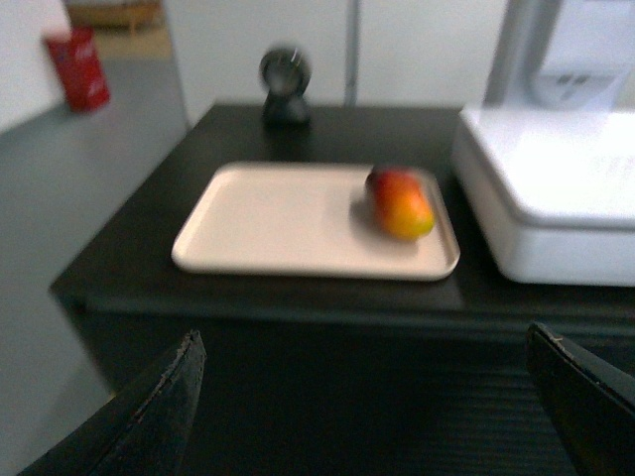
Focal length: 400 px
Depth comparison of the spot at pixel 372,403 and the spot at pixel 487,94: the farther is the spot at pixel 487,94.
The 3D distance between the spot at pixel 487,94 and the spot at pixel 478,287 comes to forty-three centimetres.
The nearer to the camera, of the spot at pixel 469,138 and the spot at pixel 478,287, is the spot at pixel 478,287.
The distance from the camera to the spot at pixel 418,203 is forty-three centimetres.
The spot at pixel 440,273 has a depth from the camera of forty centimetres.
